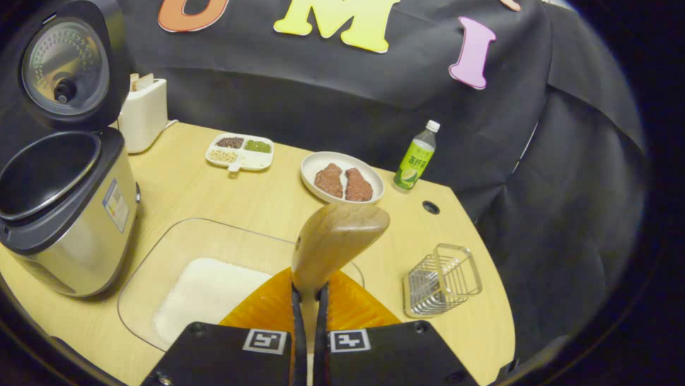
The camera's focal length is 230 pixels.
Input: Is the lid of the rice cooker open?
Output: Yes, the lid of the rice cooker is open.
Input: What depth would a depth sensor at the camera report for pixel (300, 228)? I need it in centimetres.
Output: 38.5
Input: Report the depth value at the rice @ (205, 291). I need it in centimetres.
Output: 20.6
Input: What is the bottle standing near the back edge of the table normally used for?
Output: It is normally used for holding a drink.
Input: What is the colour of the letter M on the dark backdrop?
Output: The letter M is yellow.
Input: If you stretched a string from pixel (196, 225) straight to the rice @ (205, 291), how long would it be? I need it in centimetres.
Output: 14.7
Input: Which would the camera see as farther away: pixel (196, 225) or the spot @ (335, 244)?
Output: pixel (196, 225)
